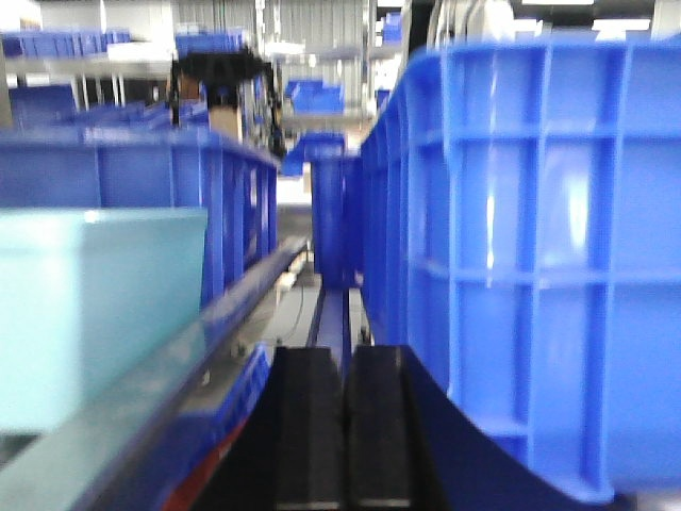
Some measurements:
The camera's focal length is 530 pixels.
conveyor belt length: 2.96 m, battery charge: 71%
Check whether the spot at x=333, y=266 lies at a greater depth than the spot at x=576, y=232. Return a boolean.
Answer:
true
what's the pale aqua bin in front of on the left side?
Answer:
a darker blue bin
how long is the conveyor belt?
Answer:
2.96 m
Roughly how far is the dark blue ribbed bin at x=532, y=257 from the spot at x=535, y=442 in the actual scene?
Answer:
7 cm
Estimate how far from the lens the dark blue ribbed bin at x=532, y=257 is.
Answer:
20 cm
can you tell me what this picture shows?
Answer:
a dark gripper points down an aisle between blue and pale aqua plastic bins, with more bins and shelving in the background.
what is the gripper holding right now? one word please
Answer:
nothing
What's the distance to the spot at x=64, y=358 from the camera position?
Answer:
26 cm
